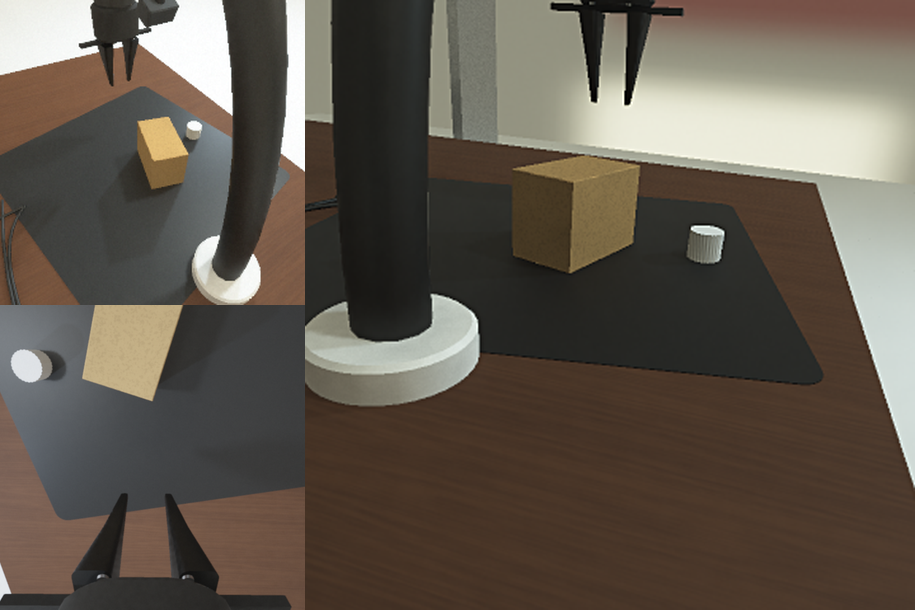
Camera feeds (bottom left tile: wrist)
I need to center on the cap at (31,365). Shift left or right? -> Going by the photo, left.
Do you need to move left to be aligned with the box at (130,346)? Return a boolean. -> True
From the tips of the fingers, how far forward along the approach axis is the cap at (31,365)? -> Around 0.091 m to go.
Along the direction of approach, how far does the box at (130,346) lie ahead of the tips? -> About 0.042 m.
